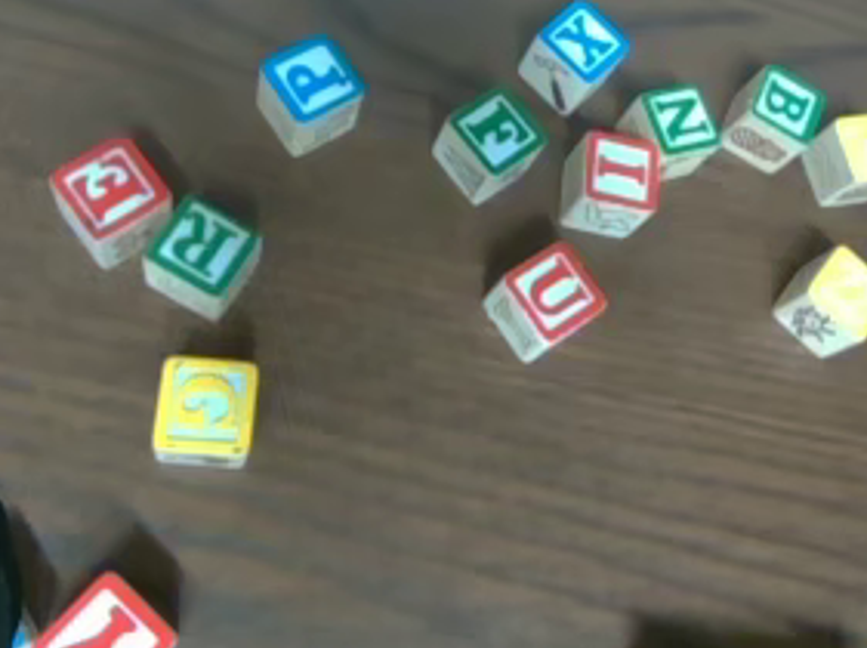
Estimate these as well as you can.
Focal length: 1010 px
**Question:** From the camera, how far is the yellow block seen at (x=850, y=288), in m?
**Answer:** It's 0.401 m away.

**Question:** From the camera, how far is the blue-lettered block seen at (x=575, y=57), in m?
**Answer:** It's 0.410 m away.

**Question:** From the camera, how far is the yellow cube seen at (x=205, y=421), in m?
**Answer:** It's 0.320 m away.

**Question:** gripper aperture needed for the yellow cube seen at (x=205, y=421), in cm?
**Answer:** 3.0 cm

